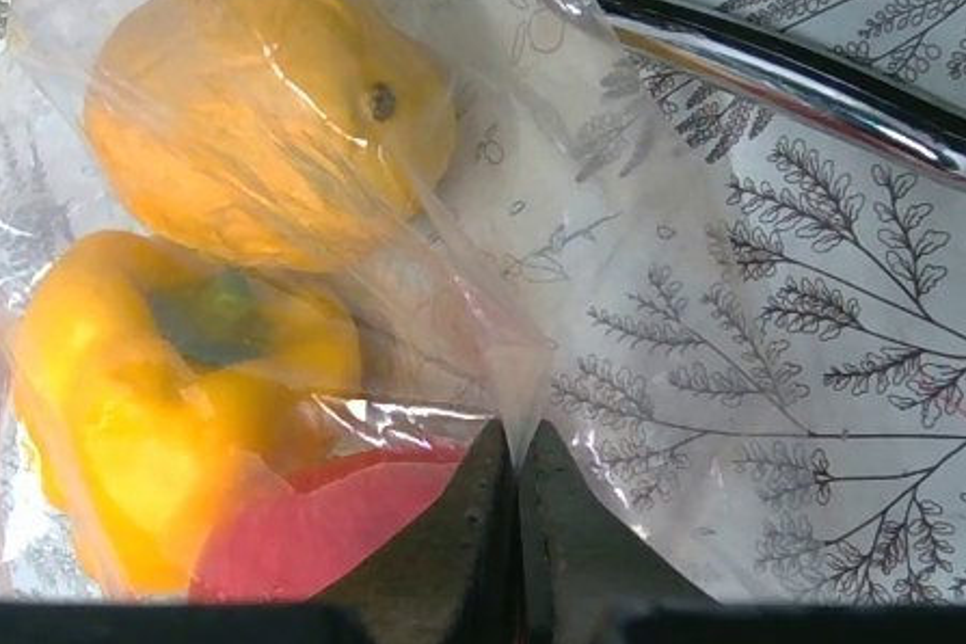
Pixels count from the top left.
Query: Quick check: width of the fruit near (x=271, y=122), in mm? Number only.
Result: 64
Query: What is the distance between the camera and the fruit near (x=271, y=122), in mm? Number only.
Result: 165
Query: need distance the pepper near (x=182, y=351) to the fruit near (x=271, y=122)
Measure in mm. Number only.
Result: 51
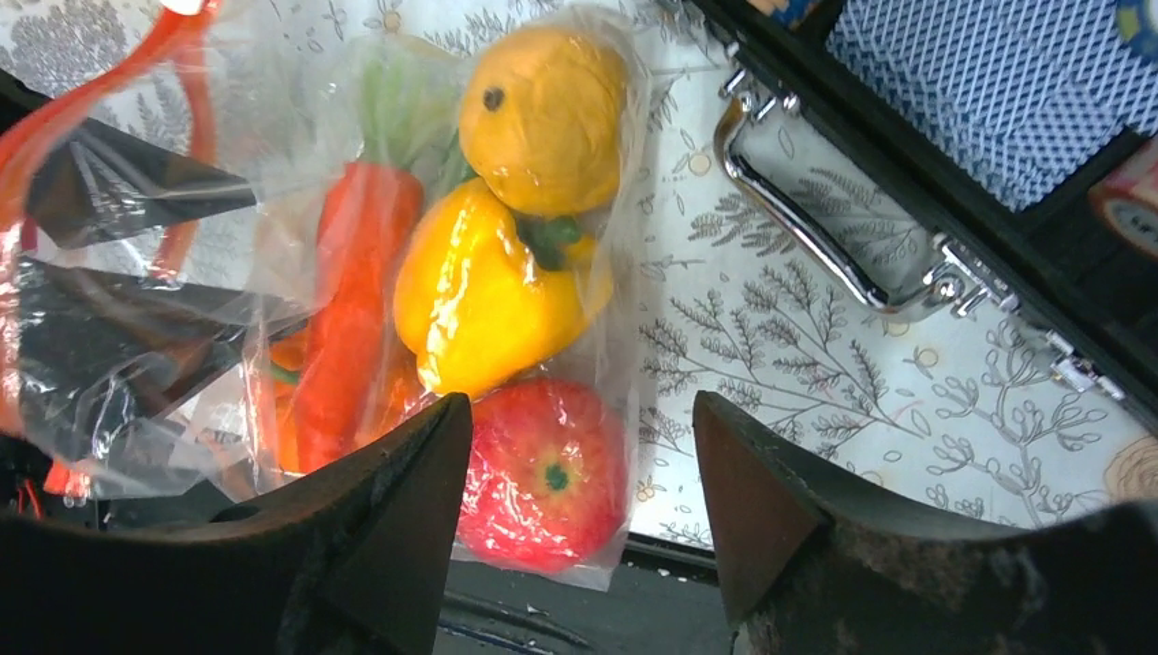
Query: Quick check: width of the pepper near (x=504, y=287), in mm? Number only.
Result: 76
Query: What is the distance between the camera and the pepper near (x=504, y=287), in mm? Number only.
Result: 204
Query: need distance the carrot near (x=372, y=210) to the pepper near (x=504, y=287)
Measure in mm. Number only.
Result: 79
